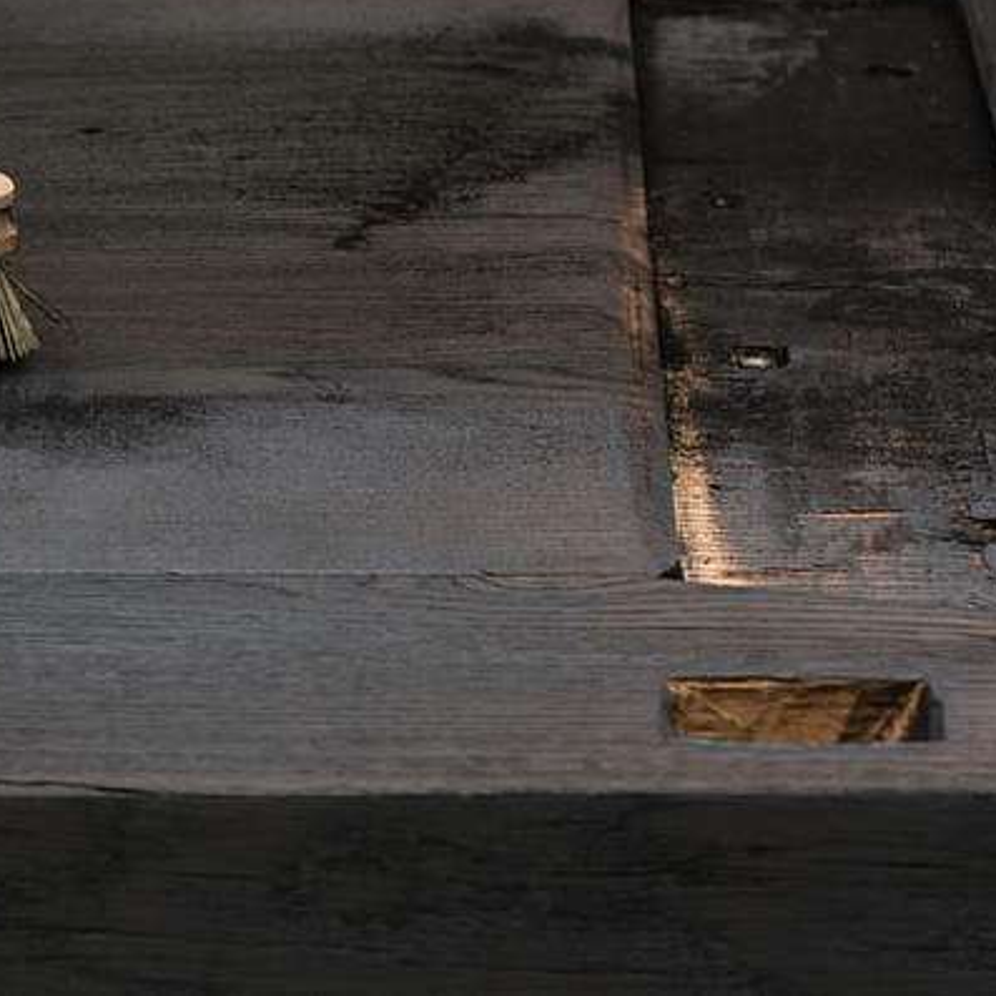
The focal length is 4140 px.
real length of the square notch in wood seen at (804,711) (meters) = 0.08
